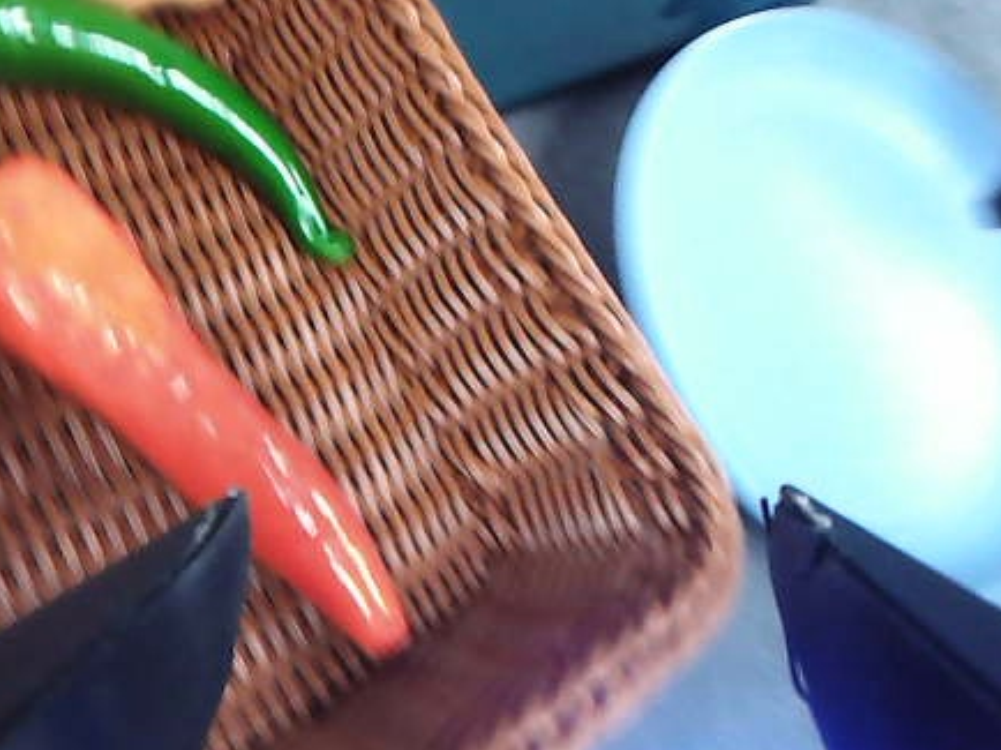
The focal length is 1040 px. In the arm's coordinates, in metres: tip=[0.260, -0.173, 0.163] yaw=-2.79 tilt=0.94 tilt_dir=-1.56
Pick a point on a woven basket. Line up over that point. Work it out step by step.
Woven basket: at (520, 358)
Where the gripper would land: (266, 697)
Gap right in the picture ≈ 0.051 m
Gap up in the picture ≈ 0.084 m
Picture right, in the arm's axes = (cos(yaw), sin(yaw)) = (cos(-2.79), sin(-2.79)) = (-0.939, -0.344)
Picture up, in the arm's axes = (-sin(yaw), cos(yaw)) = (0.344, -0.939)
Move = gap right × picture right + gap up × picture up = 0.051 × (-0.939, -0.344) + 0.084 × (0.344, -0.939) = (-0.019, -0.096) m
New position = tip + move = (0.260, -0.173) + (-0.019, -0.096) = (0.241, -0.269) m
Distance to move = √((-0.019)² + (-0.096)²) = 0.098 m
Lined up already (within 0.02 m)? 0.098 ≥ 0.02, so no
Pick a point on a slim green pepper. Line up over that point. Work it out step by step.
Slim green pepper: at (153, 70)
Where the gripper would land: (266, 697)
Gap right in the picture ≈ -0.053 m
Gap up in the picture ≈ 0.144 m
Picture right, in the arm's axes = (cos(yaw), sin(yaw)) = (cos(-2.79), sin(-2.79)) = (-0.939, -0.344)
Picture up, in the arm's axes = (-sin(yaw), cos(yaw)) = (0.344, -0.939)
Move = gap right × picture right + gap up × picture up = -0.053 × (-0.939, -0.344) + 0.144 × (0.344, -0.939) = (0.099, -0.117) m
New position = tip + move = (0.260, -0.173) + (0.099, -0.117) = (0.359, -0.290) m
Distance to move = √(0.099² + (-0.117)²) = 0.153 m
Lined up already (within 0.02 m)? 0.153 ≥ 0.02, so no
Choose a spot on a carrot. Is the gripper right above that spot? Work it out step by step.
Carrot: at (128, 370)
Where the gripper would land: (266, 697)
Gap right in the picture ≈ -0.045 m
Gap up in the picture ≈ 0.061 m
Picture right, in the arm's axes = (cos(yaw), sin(yaw)) = (cos(-2.79), sin(-2.79)) = (-0.939, -0.344)
Picture up, in the arm's axes = (-sin(yaw), cos(yaw)) = (0.344, -0.939)
Move = gap right × picture right + gap up × picture up = -0.045 × (-0.939, -0.344) + 0.061 × (0.344, -0.939) = (0.063, -0.042) m
New position = tip + move = (0.260, -0.173) + (0.063, -0.042) = (0.323, -0.215) m
Distance to move = √(0.063² + (-0.042)²) = 0.076 m
Lined up (within 0.02 m)? 0.076 ≥ 0.02, so no
